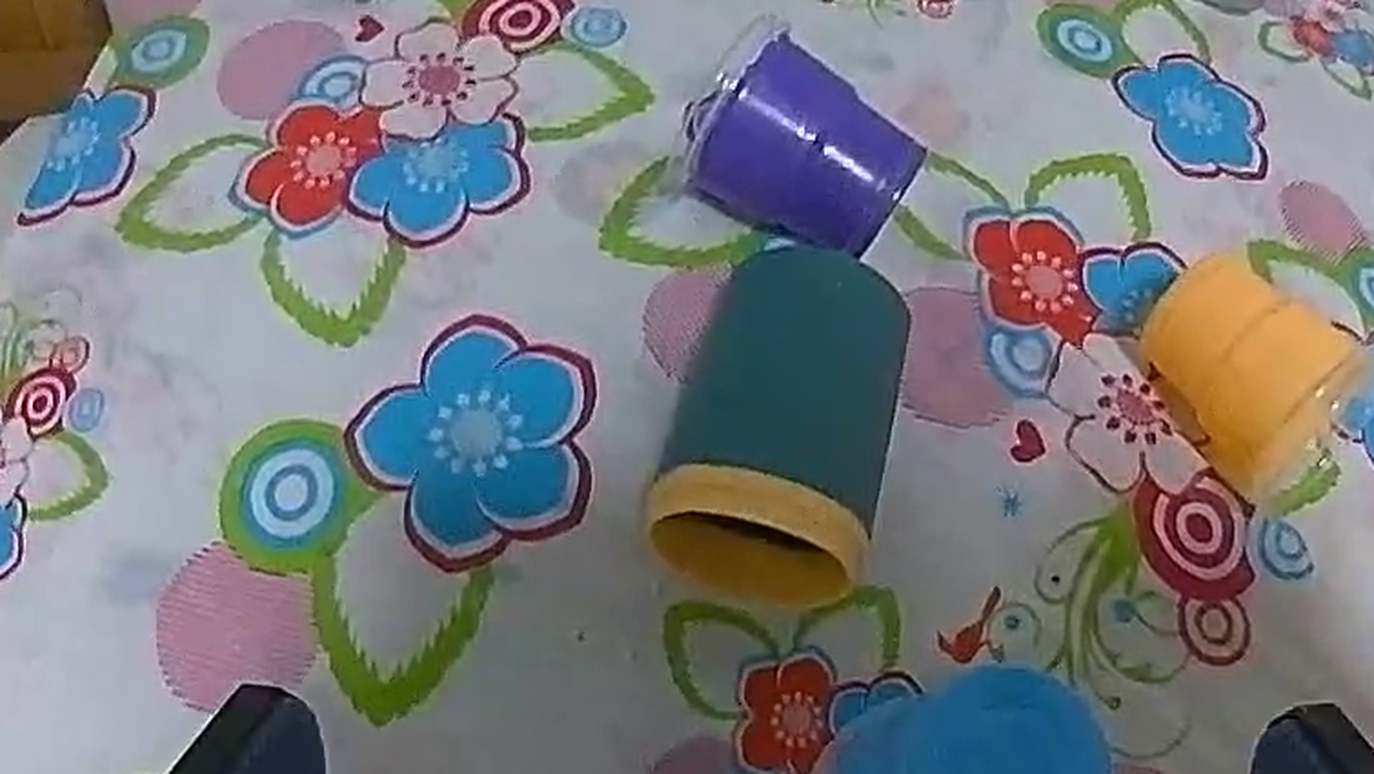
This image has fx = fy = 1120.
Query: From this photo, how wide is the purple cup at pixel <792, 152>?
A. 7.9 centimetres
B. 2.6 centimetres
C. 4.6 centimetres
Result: A
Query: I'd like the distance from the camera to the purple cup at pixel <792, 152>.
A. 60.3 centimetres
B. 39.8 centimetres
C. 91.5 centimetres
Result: B
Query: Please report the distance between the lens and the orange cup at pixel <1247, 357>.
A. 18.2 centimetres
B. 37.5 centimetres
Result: B
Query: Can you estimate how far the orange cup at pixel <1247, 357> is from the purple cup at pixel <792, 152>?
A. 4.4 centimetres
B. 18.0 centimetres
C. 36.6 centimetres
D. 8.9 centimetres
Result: B
